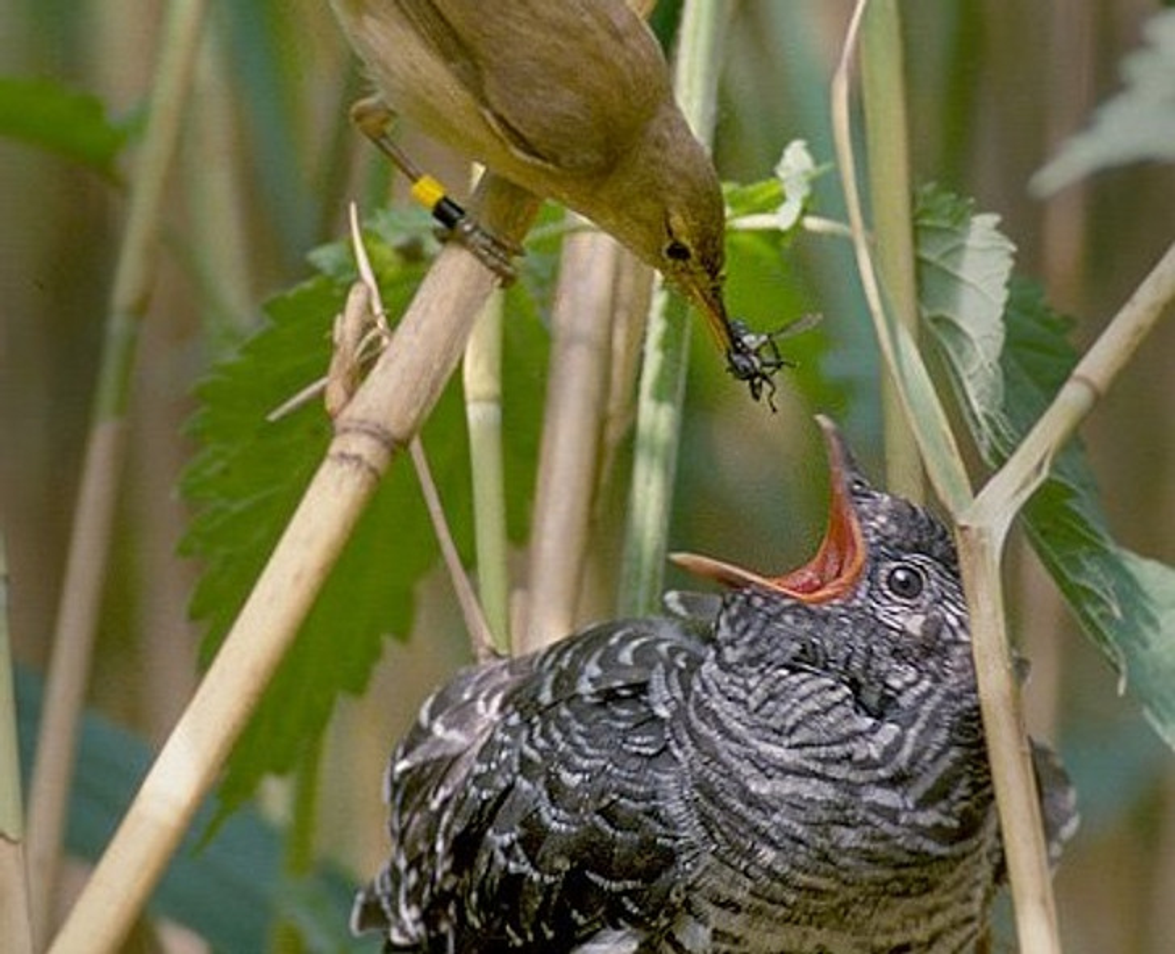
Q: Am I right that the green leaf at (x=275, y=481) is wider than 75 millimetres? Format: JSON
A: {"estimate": false}
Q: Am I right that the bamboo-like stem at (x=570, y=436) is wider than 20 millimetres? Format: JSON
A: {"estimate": false}
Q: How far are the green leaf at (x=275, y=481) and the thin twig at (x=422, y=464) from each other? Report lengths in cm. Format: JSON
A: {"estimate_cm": 5.4}
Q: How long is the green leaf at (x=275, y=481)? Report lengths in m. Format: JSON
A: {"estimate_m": 0.106}
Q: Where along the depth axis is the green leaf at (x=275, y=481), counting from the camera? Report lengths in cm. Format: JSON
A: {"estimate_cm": 63.8}
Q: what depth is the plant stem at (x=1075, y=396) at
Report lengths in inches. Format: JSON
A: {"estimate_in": 19.1}
